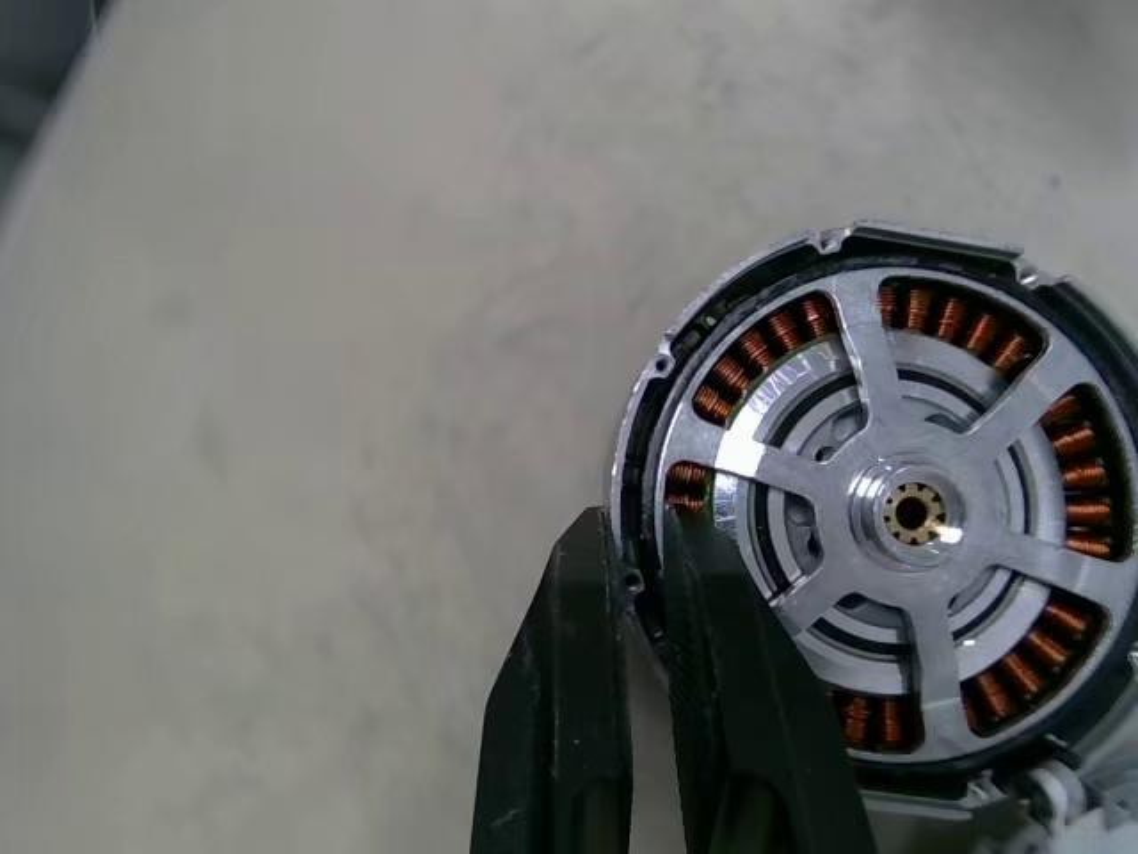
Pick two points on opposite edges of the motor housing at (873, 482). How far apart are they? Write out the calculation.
Physical span ≈ 8.1 cm
Edges: (873, 223), (873, 789)
Apparent span = 789 - 223 = 566 px
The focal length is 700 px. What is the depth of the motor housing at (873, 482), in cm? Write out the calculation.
Distance = focal length · physical span / apparent span = 700 · 8.1 / 566 = 10.0 cm
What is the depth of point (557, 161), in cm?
12.7
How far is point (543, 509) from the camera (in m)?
0.114
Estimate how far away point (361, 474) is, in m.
0.112
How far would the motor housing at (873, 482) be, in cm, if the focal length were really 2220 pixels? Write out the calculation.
Distance = focal length · physical span / apparent span = 2220 · 8.1 / 566 = 31.8 cm
